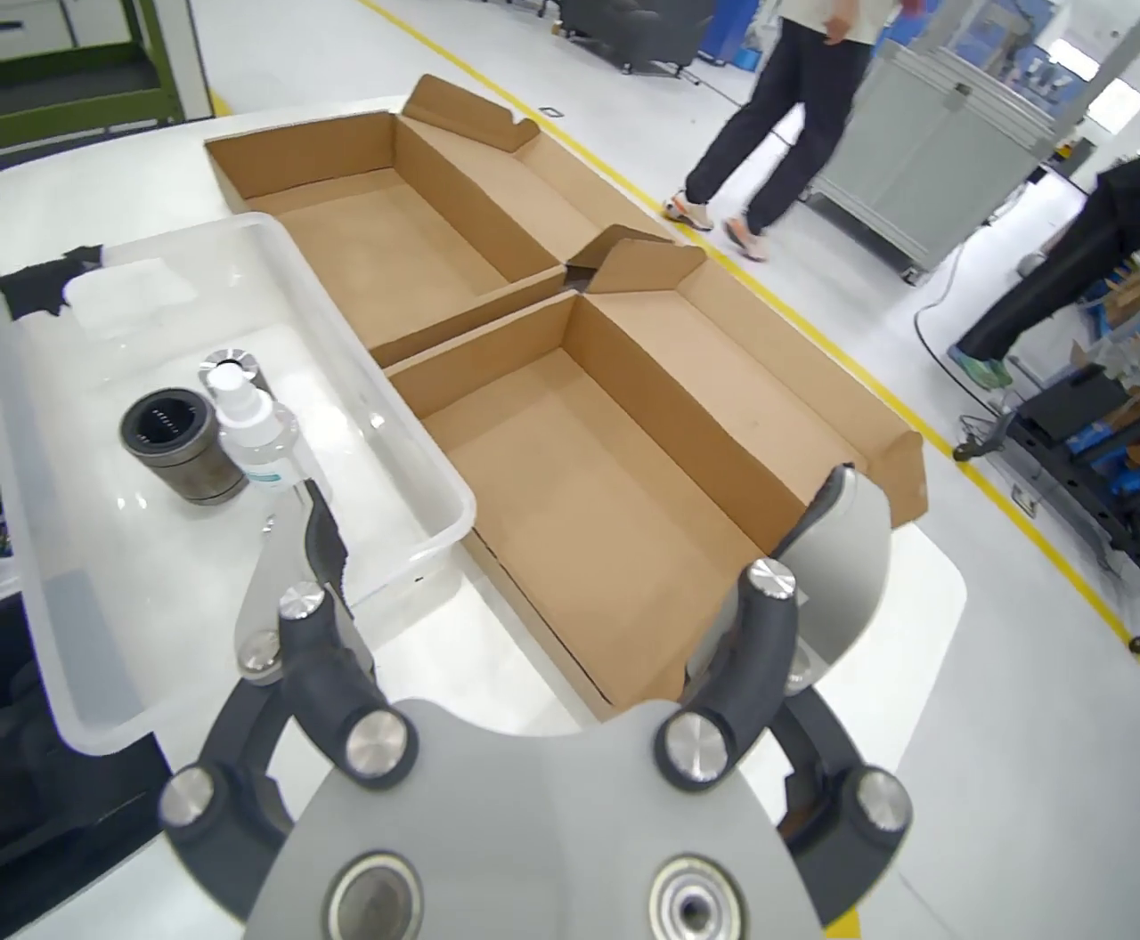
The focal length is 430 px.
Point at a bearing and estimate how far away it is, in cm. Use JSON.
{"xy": [178, 446], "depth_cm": 24.2}
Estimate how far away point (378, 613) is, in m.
0.28
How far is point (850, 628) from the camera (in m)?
0.08
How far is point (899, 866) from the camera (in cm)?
75.6
